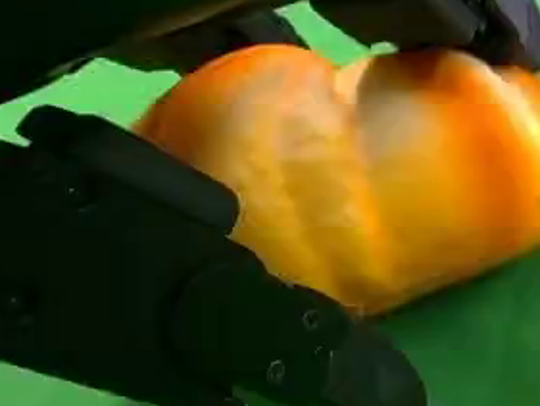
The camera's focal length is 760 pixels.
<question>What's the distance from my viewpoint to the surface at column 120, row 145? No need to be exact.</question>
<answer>10 cm</answer>
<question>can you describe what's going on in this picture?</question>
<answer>a shiny golden-orange item that looks like a bread roll or loaf sits between the black parts of a gripper. the background is bright green, with a darker shadowed patch at the lower right.</answer>
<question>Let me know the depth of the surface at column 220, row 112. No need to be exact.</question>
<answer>14 cm</answer>
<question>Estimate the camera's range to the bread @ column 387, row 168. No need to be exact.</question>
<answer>13 cm</answer>
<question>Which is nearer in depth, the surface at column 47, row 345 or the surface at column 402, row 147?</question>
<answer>The surface at column 47, row 345</answer>
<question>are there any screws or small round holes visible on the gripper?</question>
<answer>yes, there are a few on its dark surface.</answer>
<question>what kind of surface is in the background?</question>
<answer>a plain green surface</answer>
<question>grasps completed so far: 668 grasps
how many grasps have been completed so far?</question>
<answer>668 grasps</answer>
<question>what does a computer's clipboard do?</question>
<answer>it temporarily holds things you've copied or cut so you can paste them somewhere else.</answer>
